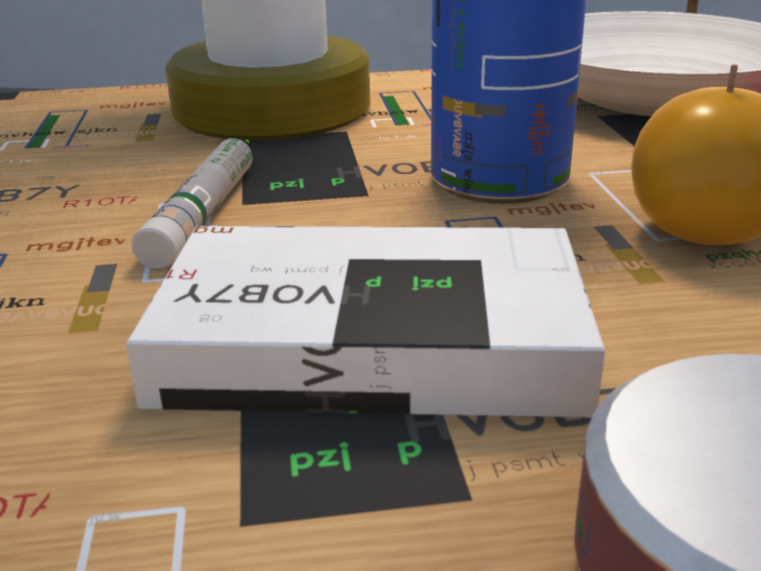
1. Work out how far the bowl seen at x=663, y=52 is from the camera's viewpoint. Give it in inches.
22.4 inches
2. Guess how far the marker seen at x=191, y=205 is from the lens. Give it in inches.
13.8 inches
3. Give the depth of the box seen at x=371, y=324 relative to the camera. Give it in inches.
9.7 inches
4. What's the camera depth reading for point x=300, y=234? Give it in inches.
11.9 inches
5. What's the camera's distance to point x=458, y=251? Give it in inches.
11.3 inches
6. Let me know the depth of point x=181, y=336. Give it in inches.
9.5 inches
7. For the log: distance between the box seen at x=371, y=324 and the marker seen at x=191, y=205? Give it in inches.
5.3 inches
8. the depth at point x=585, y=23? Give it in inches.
22.6 inches
